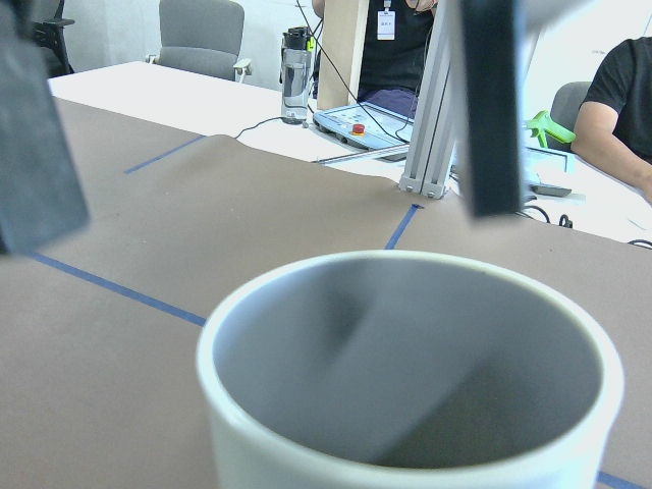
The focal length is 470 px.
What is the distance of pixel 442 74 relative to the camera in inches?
23.51

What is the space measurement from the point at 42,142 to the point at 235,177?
1.960 feet

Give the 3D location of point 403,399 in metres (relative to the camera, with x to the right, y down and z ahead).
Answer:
(0.024, 0.050, 0.151)

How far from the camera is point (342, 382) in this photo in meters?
0.149

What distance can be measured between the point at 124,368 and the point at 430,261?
324 millimetres

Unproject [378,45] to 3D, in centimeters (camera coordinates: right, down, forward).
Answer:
(16.2, -62.8, 149.6)

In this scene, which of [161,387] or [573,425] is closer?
[573,425]

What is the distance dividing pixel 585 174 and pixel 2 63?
1.214 metres

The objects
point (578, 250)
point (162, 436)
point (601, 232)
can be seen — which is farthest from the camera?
point (601, 232)

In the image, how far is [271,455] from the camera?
0.264 ft

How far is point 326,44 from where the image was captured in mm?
1247

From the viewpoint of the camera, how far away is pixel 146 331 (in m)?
0.416

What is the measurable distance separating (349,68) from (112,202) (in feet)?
2.778

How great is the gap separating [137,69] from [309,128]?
28.52 inches

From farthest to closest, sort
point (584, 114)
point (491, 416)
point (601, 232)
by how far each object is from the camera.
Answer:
point (584, 114) > point (601, 232) > point (491, 416)

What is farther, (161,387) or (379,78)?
(379,78)

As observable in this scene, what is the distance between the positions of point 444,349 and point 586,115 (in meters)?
1.311

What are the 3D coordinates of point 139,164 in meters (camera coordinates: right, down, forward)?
(-0.282, -0.117, 0.705)

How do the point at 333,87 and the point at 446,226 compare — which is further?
the point at 333,87

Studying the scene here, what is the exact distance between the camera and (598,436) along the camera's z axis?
0.087 metres

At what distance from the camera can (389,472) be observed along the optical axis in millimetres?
102

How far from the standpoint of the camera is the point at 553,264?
0.576m

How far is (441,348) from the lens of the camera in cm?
14.3
